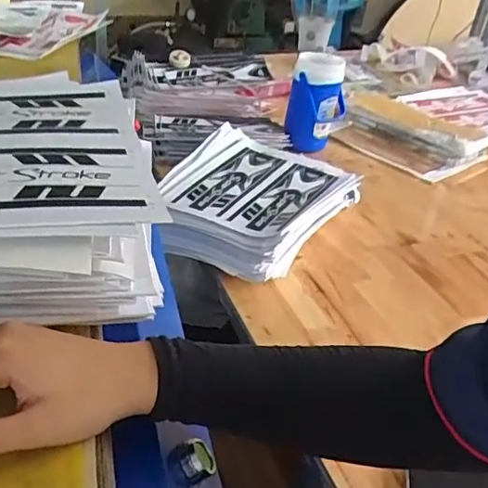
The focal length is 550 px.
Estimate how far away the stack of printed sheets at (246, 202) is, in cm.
101.0
